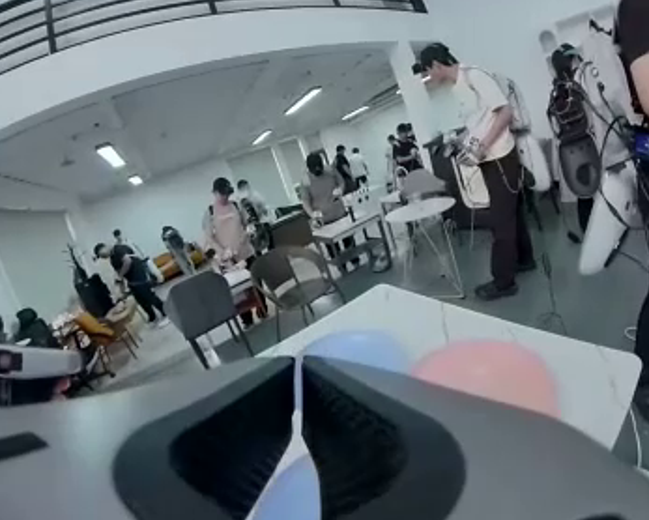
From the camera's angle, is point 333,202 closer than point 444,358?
No

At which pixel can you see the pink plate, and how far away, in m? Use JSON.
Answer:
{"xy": [511, 375], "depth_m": 0.440}

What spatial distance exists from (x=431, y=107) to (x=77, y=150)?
4.90 m

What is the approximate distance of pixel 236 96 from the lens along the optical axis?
361.6 cm

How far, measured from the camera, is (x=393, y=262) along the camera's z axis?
295.3 cm

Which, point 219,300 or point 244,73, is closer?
point 219,300

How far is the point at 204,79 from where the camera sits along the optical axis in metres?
2.76

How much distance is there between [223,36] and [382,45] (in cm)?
203.0

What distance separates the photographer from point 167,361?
9.445 feet

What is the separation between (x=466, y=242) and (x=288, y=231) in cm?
299.6

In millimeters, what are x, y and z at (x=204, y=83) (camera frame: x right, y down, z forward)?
(-1449, -2132, 2851)

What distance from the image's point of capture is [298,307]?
1820 mm

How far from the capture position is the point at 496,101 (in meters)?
1.35

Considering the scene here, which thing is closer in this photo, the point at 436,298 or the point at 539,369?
the point at 539,369

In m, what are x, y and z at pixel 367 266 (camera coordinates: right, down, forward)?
(0.474, 0.076, 3.112)

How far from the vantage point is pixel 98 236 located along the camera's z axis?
14.083 feet

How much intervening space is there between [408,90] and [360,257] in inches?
87.54

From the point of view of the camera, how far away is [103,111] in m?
2.15
